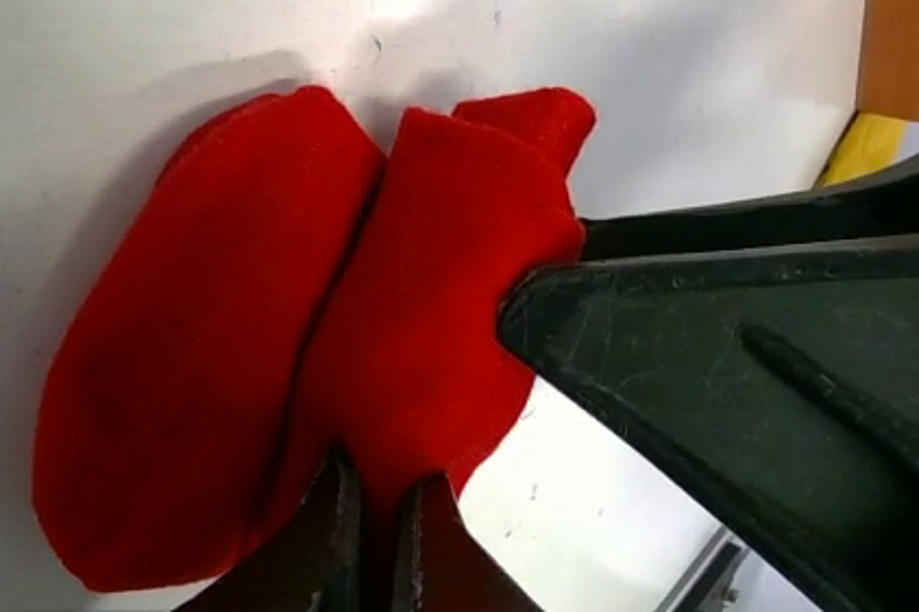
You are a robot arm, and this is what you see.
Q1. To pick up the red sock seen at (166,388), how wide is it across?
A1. 3.2cm

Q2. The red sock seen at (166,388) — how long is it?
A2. 7.7cm

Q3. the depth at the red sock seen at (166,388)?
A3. 12.2cm

